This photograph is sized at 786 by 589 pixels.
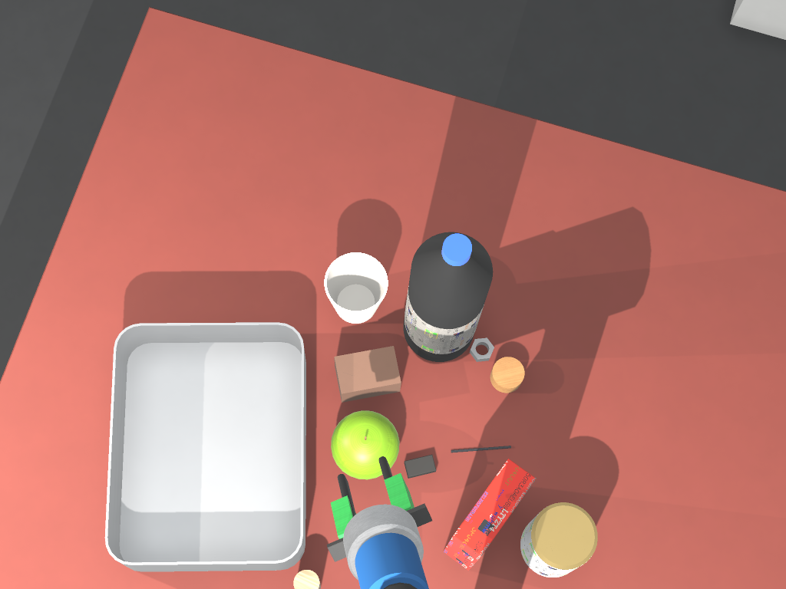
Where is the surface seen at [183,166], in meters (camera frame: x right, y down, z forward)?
(-0.266, -0.162, 1.734)

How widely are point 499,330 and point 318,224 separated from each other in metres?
0.26

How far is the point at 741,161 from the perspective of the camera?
2.56 m

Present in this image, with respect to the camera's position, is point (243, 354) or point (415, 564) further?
point (243, 354)

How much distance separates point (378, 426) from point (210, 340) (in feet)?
0.79

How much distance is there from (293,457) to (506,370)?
27.5 cm

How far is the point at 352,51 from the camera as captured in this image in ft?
8.55

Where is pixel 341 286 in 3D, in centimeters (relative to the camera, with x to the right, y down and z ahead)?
(-6.4, -1.0, 167.8)

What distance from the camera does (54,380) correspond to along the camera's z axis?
165.0cm

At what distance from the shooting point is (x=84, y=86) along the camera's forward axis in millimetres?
2571

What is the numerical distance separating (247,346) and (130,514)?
24.4 centimetres

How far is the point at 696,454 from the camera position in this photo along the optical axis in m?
1.65

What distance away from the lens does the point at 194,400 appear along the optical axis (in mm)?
1645

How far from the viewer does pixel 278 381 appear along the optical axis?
165.5 cm

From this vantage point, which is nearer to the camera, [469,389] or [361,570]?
[361,570]

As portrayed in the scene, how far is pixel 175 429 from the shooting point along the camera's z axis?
1634mm

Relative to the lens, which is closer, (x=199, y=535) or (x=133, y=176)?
(x=199, y=535)
